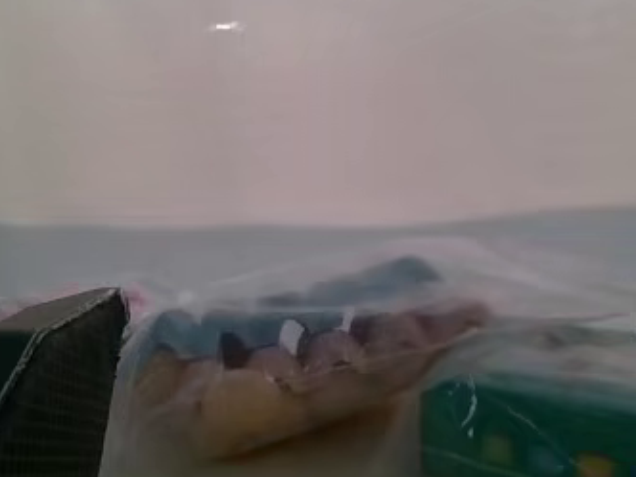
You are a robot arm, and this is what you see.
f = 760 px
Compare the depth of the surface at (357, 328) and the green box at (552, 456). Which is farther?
The surface at (357, 328) is farther.
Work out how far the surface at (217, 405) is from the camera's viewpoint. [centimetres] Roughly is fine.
46cm, roughly.
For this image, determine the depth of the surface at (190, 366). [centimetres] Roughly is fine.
It's 48cm away.
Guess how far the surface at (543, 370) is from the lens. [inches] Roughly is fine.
I'd say 17in.
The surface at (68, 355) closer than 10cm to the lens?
yes
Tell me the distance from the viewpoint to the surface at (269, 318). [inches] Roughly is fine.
It's roughly 20in from the lens.
